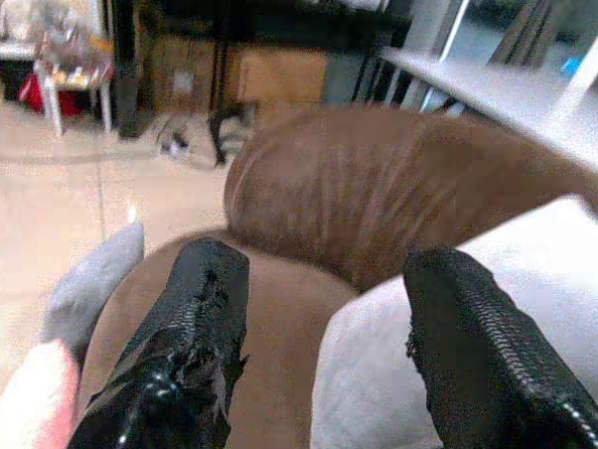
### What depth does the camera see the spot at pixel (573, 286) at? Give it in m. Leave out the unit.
0.396

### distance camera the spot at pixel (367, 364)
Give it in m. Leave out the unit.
0.494

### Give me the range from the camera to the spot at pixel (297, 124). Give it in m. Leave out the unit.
0.816

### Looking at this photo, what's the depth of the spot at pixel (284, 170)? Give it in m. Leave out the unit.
0.802

